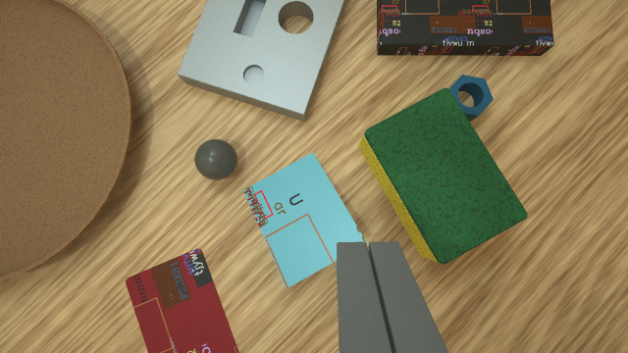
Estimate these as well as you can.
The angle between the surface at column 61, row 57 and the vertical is 90 degrees.
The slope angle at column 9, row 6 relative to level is 37 degrees.
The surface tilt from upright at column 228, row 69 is 90 degrees.
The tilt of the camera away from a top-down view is 8 degrees.
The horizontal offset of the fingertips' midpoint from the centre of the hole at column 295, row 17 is 15.0 centimetres.
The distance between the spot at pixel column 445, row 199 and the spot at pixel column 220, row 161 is 13.3 centimetres.
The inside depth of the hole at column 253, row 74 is 0.4 centimetres.
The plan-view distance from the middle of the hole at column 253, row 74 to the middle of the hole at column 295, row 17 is 4.9 centimetres.
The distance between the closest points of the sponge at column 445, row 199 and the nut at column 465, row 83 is 0.9 centimetres.
